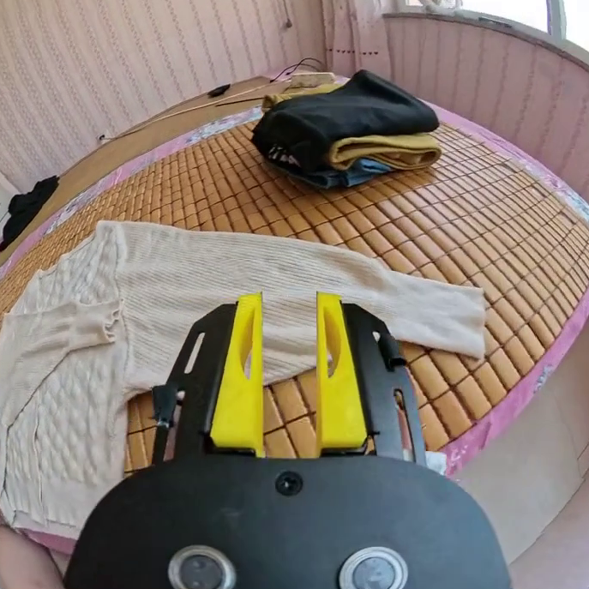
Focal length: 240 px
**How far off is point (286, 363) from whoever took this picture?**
Looks like 24.7 cm.

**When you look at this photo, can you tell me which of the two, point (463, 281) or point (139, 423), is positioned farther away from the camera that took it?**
Point (463, 281), I'd say.

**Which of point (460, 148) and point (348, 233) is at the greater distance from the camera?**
Point (460, 148) is more distant.

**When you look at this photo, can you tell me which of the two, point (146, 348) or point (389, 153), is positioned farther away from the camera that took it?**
Probably point (389, 153).

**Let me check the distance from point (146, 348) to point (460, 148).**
Looks like 76.8 cm.

